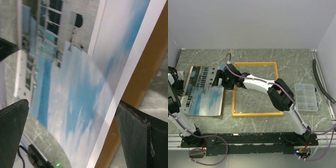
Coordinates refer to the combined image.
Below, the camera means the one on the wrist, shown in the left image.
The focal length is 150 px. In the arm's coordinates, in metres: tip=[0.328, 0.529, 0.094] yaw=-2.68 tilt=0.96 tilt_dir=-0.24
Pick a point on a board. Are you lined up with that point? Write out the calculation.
Board: pixel (153, 63)
Where the gripper would land if lowered vertically: (111, 87)
Error right in the picture ≈ 0.044 m
Error up in the picture ≈ 0.035 m
Picture right, in the arm's axes = (cos(yaw), sin(yaw)) = (cos(-2.68), sin(-2.68)) = (-0.895, -0.445)
Picture up, in the arm's axes = (-sin(yaw), cos(yaw)) = (0.445, -0.895)
Move = error right × picture right + error up × picture up = 0.044 × (-0.895, -0.445) + 0.035 × (0.445, -0.895) = (-0.024, -0.051) m
Target = tip + move = (0.328, 0.529) + (-0.024, -0.051) = (0.304, 0.478) m
Distance to move = √((-0.024)² + (-0.051)²) = 0.056 m
Lined up (within 0.02 m)? 0.056 ≥ 0.02, so no
